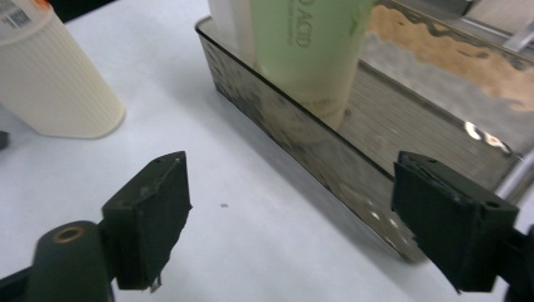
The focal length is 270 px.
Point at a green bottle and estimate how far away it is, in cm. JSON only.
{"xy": [309, 30], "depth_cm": 15.2}
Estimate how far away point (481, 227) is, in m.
0.062
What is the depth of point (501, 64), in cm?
21.2
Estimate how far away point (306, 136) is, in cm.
20.3
